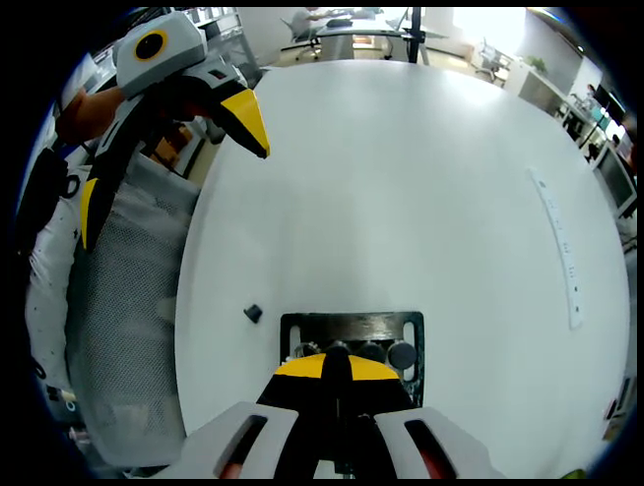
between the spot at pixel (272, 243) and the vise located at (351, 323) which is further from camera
The spot at pixel (272, 243), I'd say.
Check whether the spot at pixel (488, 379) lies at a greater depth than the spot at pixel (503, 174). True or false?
false
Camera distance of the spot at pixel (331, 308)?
20.1 centimeters, roughly.
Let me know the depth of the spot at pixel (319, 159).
Around 26.3 centimeters.
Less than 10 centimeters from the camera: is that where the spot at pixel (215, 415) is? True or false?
false
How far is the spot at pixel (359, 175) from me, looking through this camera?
The depth is 24.8 centimeters.
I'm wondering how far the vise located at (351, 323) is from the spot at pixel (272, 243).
Estimated: 13.0 centimeters.
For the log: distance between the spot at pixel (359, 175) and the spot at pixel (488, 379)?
Approximately 29.4 centimeters.
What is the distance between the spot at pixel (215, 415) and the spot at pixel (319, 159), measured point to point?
Around 36.1 centimeters, point to point.
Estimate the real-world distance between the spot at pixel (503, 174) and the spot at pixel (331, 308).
approx 33.9 centimeters
